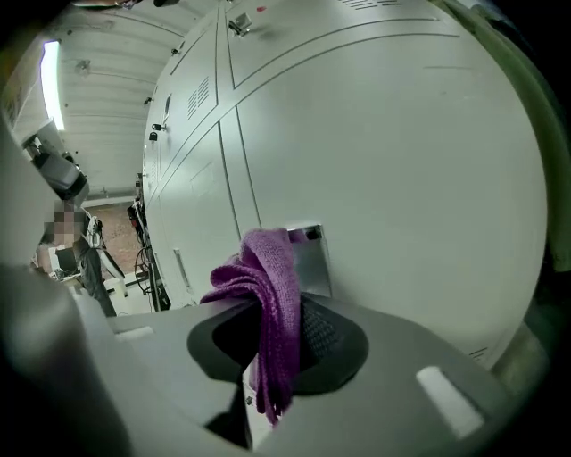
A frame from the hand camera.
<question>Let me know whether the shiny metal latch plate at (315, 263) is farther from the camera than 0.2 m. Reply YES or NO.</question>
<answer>NO.</answer>
